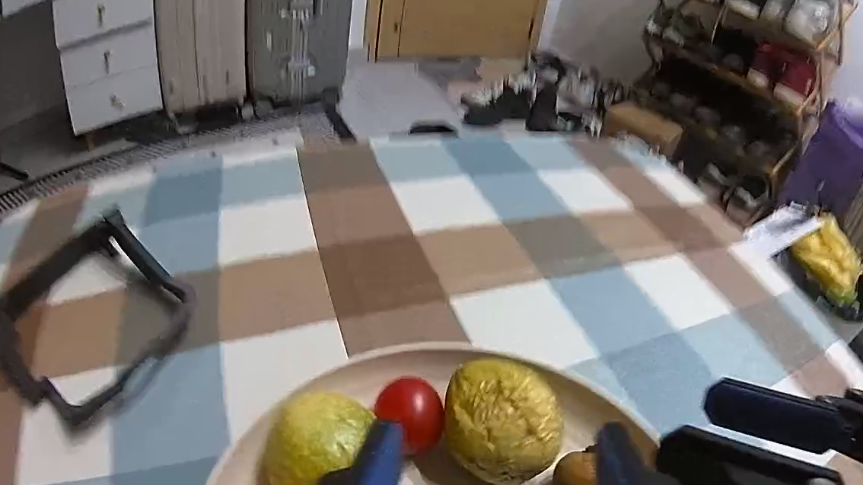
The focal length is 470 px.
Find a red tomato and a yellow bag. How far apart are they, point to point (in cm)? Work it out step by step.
Red tomato: pixel (410, 413), depth ≈ 17.9 cm
Yellow bag: pixel (831, 259), depth ≈ 66.1 cm
Gap across the image ≈ 62.5 cm
Depth gap = 66.1 - 17.9 = 48.2 cm
Straight-line distance = √(gap across the image² + depth gap²) = √(62.5² + 48.2²) = 78.9 cm
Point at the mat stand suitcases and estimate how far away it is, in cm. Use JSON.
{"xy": [253, 0], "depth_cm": 109.3}
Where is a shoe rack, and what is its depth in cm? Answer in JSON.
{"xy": [747, 30], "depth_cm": 120.1}
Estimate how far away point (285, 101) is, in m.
1.387
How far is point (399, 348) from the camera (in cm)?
20.3
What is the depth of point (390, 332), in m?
0.245
